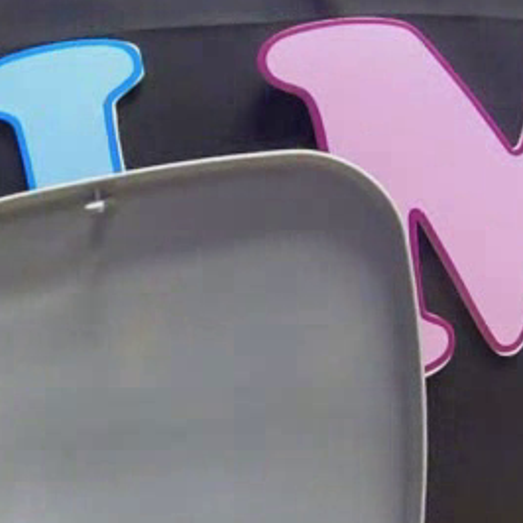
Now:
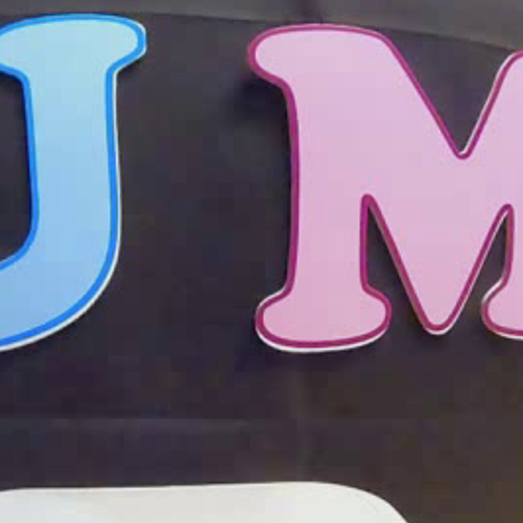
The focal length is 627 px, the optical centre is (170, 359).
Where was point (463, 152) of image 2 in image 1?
[516, 146]
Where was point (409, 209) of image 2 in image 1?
[463, 219]
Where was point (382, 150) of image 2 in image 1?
[424, 155]
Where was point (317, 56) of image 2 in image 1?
[336, 55]
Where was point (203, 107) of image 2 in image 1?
[218, 129]
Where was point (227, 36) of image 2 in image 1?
[233, 45]
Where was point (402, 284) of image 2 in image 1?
[463, 304]
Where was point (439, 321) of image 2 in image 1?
[509, 340]
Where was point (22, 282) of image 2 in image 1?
hidden
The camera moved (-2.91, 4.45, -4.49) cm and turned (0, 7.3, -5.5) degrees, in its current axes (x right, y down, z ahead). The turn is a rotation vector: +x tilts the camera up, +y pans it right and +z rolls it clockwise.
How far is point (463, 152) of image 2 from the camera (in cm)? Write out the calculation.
Same point in image 1: (516, 146)
Lens distortion: too large to triangulate
Estimated depth ≈ 47.2 cm
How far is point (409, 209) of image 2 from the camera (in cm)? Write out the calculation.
Same point in image 1: (463, 219)
Lens distortion: too large to triangulate
Estimated depth ≈ 48.7 cm
